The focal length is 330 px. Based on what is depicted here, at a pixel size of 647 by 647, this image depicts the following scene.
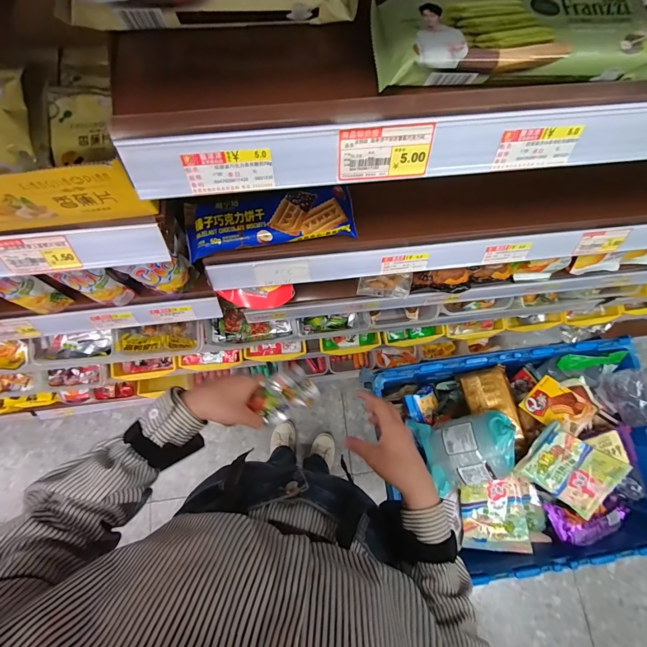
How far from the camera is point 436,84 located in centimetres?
23.9

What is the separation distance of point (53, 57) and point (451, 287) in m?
0.589

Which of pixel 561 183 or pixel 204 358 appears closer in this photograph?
pixel 561 183

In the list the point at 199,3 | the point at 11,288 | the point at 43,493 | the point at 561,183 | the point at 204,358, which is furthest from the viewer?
the point at 204,358

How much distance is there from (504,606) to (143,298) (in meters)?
1.626

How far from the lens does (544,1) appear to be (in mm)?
229

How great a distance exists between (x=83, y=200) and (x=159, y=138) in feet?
0.386

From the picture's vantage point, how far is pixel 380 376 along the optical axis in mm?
697

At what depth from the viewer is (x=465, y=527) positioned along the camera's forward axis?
26.57 inches

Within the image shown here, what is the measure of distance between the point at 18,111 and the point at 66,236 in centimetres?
10.6

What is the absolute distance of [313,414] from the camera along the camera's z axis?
4.512 feet

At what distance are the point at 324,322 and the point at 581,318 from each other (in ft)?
2.850

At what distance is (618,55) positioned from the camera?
226 mm

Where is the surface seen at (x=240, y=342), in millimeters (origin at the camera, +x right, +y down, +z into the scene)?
(-174, 40, 691)

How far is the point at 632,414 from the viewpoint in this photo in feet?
2.244

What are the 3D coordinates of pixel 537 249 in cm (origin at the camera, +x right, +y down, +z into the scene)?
(29.7, -10.2, 45.9)

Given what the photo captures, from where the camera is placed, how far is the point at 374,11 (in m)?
0.238

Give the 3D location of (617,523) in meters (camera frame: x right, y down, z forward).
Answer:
(0.621, 0.423, 0.698)

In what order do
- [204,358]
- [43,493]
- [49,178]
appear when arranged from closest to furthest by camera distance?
[49,178] < [43,493] < [204,358]

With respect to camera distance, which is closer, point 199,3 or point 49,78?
point 199,3

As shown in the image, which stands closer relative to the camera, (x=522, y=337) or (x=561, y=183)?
(x=561, y=183)

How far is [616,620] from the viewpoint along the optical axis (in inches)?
48.25

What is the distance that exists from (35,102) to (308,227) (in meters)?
0.281
